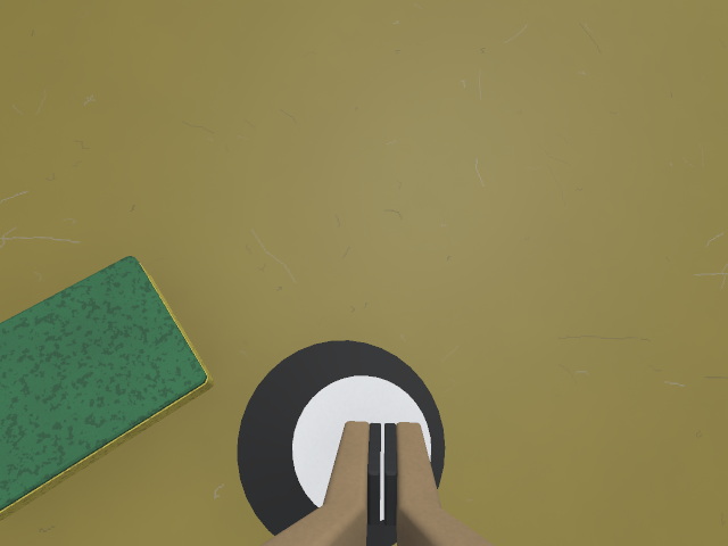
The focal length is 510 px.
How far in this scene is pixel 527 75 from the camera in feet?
1.05

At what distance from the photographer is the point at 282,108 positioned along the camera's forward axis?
0.953 feet

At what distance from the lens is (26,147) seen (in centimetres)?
26.3

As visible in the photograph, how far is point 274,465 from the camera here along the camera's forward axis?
0.427 ft

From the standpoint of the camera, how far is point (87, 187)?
0.857 ft

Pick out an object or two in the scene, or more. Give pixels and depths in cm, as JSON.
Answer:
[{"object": "sponge", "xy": [88, 378], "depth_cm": 20.8}, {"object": "bottle", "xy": [325, 427], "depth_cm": 11.0}]

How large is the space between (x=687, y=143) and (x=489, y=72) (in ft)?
0.43

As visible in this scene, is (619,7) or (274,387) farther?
(619,7)

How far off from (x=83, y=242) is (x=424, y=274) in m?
0.17

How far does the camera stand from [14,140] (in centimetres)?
26.4

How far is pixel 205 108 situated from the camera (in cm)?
28.4

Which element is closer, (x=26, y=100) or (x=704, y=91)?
(x=26, y=100)

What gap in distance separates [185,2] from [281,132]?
102 mm

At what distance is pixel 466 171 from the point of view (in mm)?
294

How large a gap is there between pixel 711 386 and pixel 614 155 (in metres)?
0.14

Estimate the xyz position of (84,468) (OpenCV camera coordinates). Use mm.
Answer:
(-120, 84, 222)

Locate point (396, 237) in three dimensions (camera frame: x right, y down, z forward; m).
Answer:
(0.017, -0.019, 0.276)

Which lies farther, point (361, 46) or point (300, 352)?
point (361, 46)
